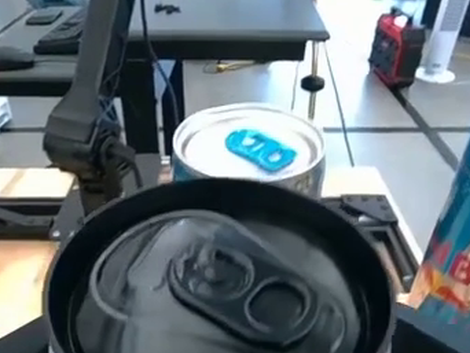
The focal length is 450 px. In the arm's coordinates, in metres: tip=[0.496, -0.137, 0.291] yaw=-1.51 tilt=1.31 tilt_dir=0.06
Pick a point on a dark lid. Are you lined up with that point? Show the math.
Dark lid: at (221, 300)
Where the gripper would land if lowered straight down: (233, 308)
Error right in the picture ≈ -0.004 m
Error up in the picture ≈ -0.018 m
Picture right, in the arm's axes = (cos(yaw), sin(yaw)) = (cos(-1.51), sin(-1.51)) = (0.061, -0.998)
Picture up, in the arm's axes = (-sin(yaw), cos(yaw)) = (0.998, 0.061)
Move = error right * picture right + error up * picture up = -0.004 * (0.061, -0.998) + (-0.018) * (0.998, 0.061) = (-0.018, 0.003) m
New position = tip + move = (0.496, -0.137) + (-0.018, 0.003) = (0.478, -0.134) m
Distance to move = sqrt((-0.018)^2 + 0.003^2) = 0.018 m
Lined up (within 0.02 m)? 0.018 < 0.02, so yes
